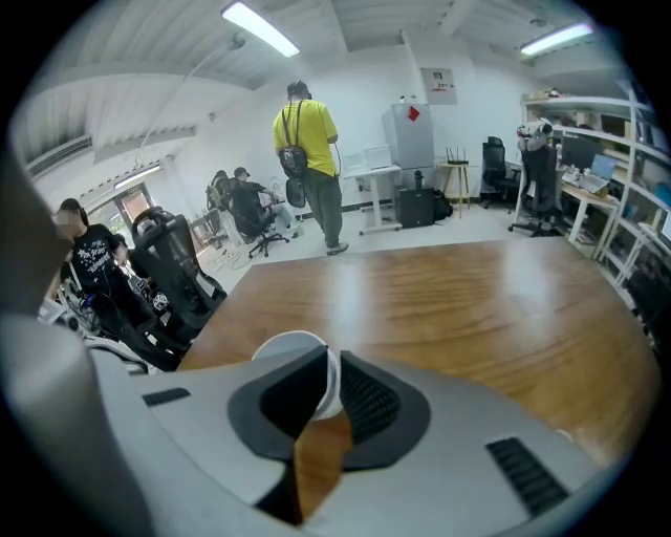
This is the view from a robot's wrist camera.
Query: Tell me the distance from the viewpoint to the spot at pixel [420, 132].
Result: ~59.1 in
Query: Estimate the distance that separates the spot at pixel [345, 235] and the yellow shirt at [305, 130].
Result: ~52.9 in
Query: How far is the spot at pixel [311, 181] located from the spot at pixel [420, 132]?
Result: ~63.1 in
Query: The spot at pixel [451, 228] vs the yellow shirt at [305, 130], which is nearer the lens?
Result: the yellow shirt at [305, 130]
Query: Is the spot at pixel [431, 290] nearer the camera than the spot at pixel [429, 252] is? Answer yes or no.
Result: yes
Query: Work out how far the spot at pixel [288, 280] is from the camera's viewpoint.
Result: ~14.8 in
